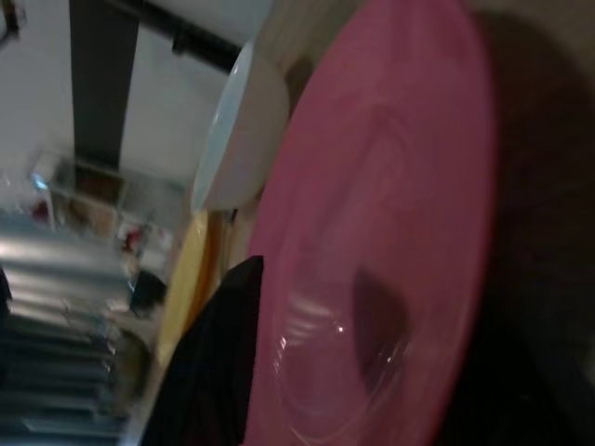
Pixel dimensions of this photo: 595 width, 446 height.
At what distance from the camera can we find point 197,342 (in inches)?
2.81

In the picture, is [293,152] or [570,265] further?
[293,152]

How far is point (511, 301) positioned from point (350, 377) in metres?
0.059

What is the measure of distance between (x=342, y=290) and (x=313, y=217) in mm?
53

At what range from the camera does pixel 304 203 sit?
202 millimetres

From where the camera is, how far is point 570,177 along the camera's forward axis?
0.081 m

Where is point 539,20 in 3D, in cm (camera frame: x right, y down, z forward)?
(6.4, -5.1, 9.8)

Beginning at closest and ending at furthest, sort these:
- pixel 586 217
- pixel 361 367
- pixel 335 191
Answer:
pixel 586 217 < pixel 361 367 < pixel 335 191

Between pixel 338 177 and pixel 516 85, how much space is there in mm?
89

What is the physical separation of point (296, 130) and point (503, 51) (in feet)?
0.414

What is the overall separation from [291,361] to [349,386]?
0.044 m

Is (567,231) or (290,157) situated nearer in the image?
(567,231)

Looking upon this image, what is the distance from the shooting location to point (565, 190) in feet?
0.265

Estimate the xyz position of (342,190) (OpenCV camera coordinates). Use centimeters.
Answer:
(2.1, -1.2, 17.3)

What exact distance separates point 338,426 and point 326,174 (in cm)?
11.4

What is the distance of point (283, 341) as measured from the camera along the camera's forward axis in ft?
0.579

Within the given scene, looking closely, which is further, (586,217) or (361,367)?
(361,367)

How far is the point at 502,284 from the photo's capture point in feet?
0.291

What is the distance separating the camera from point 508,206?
0.093m

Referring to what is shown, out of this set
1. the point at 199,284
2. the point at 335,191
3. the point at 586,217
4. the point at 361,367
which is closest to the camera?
the point at 586,217

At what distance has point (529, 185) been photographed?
3.50 inches

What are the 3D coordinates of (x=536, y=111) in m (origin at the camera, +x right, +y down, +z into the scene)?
(0.060, -0.026, 0.093)

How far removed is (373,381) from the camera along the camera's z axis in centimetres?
11.1
